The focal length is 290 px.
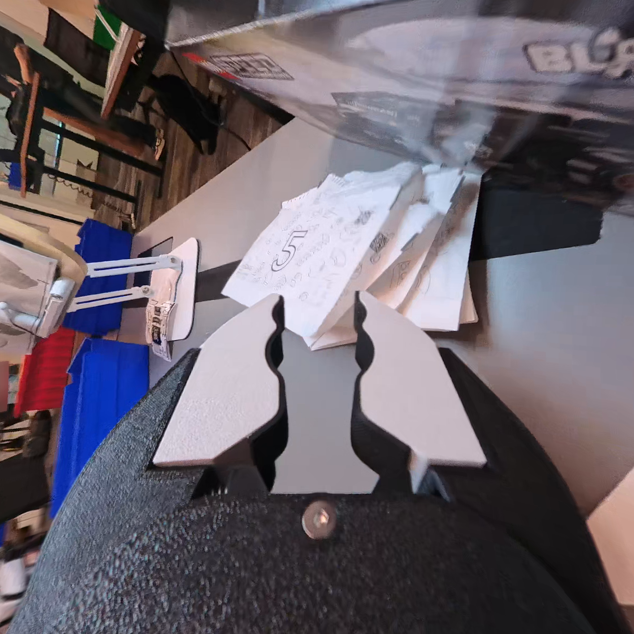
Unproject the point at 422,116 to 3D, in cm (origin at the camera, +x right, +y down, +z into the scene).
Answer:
(4.0, -7.5, 10.7)

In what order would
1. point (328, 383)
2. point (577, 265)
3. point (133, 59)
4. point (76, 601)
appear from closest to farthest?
point (76, 601), point (577, 265), point (328, 383), point (133, 59)

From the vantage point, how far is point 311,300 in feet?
0.627

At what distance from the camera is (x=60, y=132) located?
266.2 cm

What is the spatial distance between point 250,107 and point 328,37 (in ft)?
7.565

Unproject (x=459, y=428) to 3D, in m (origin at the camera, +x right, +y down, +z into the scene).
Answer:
(0.034, 0.026, 0.068)

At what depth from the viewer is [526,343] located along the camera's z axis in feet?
0.488

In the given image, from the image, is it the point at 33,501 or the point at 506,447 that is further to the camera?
the point at 33,501

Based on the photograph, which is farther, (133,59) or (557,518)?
(133,59)

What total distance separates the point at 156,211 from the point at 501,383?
11.850 ft

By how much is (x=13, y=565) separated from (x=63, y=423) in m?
0.267

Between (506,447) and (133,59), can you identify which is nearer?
(506,447)

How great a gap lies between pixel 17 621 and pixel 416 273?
0.172m

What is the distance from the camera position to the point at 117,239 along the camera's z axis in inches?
30.65

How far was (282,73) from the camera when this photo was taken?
12.8cm

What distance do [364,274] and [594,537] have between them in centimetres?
15.9

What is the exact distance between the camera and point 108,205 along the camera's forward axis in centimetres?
415.0

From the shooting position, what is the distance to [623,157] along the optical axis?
76 mm

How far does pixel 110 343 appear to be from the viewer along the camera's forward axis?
21.13 inches

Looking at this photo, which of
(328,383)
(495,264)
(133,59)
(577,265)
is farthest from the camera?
(133,59)

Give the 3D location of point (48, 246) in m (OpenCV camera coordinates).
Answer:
(-0.269, -0.071, 0.295)

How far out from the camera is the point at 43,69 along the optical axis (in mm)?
2583
